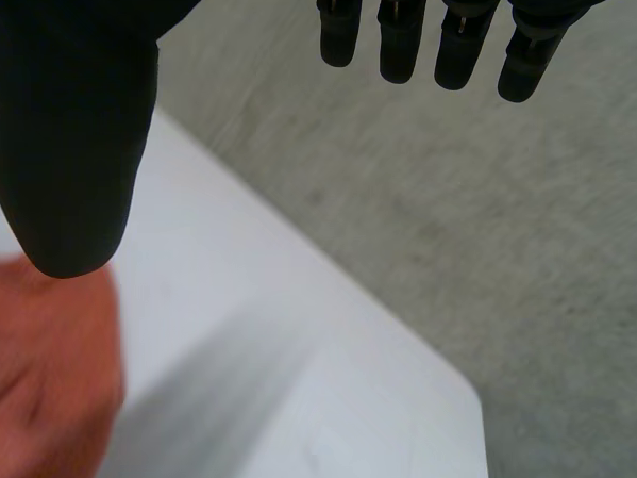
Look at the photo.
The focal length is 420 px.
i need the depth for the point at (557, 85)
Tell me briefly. The range from the camera to the point at (557, 85) is 23.0 in.
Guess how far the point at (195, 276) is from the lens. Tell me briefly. Seen from the camera, the point at (195, 276) lies at a depth of 19.1 in.
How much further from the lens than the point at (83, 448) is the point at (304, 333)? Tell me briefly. The range offset of the point at (304, 333) beyond the point at (83, 448) is 10.6 in.
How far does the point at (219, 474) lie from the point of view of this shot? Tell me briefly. The estimated depth of the point at (219, 474) from the camera is 13.0 in.
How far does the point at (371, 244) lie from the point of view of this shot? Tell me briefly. The distance between the lens and the point at (371, 244) is 28.8 in.
